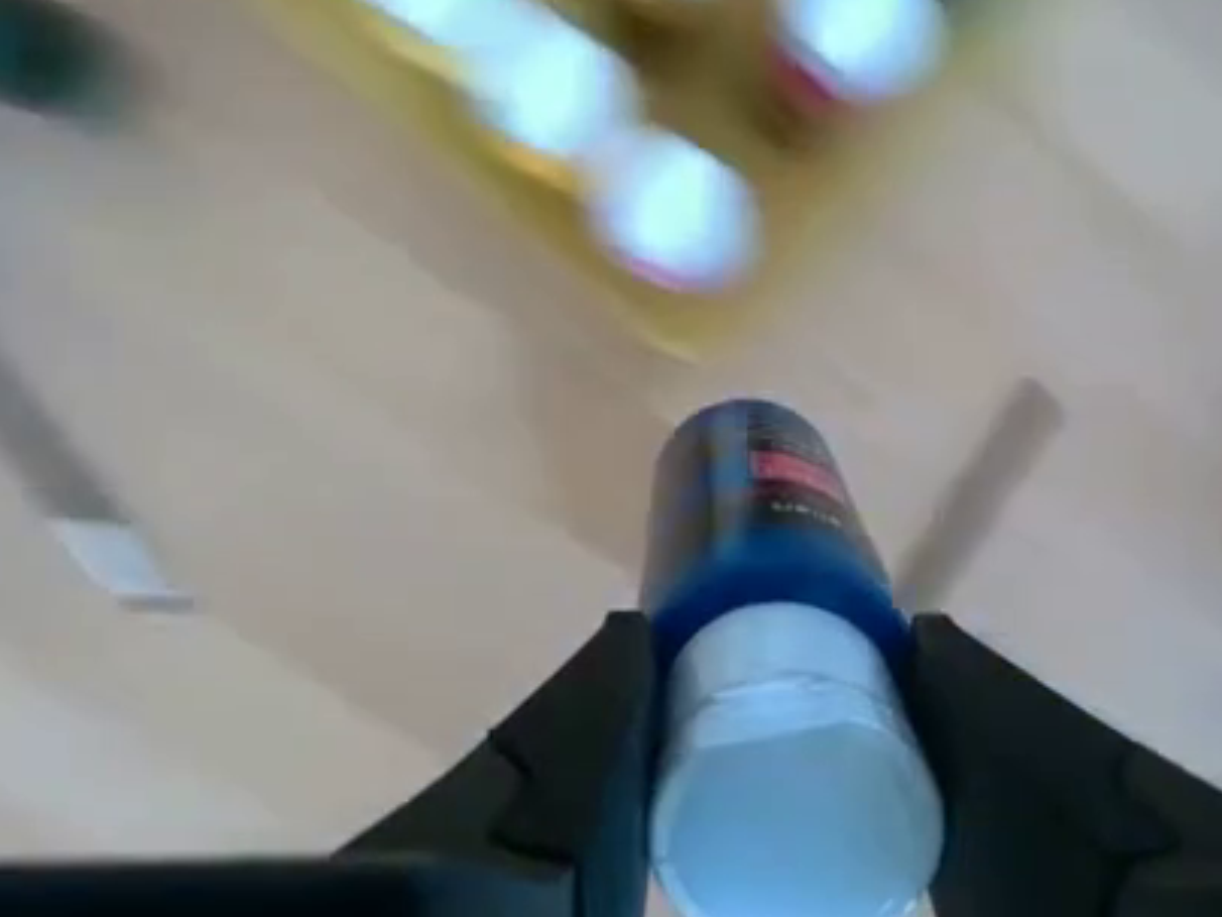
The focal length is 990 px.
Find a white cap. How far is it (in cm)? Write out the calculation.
Location: (797, 803)
Edges: (665, 763), (940, 803)
Size in pixels = √((940 − 665)² + (803 − 763)²) = 278 px
Physical size ≈ 2.4 cm
Depth = focal length × physical size / size in pixels = 990 × 2.4 / 278 = 8.5 cm
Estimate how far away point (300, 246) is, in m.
0.30
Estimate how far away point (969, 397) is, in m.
0.32
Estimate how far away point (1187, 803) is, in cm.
6.6
